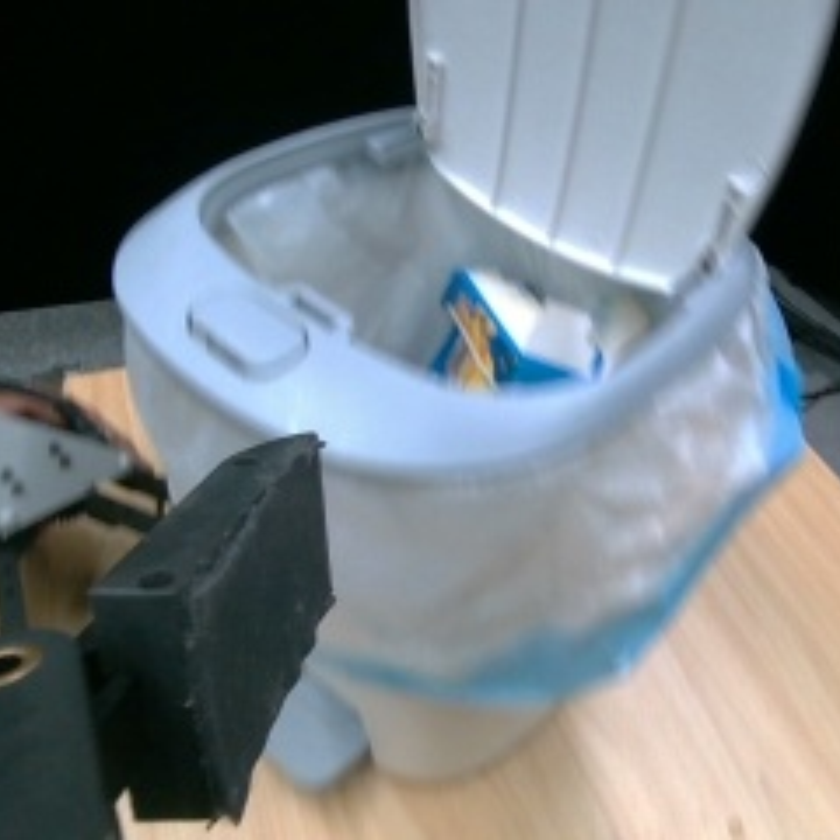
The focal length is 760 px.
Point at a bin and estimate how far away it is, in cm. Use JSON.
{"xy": [540, 502], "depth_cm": 20.9}
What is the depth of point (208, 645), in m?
0.065
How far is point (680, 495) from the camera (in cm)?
23.2
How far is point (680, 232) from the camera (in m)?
0.278
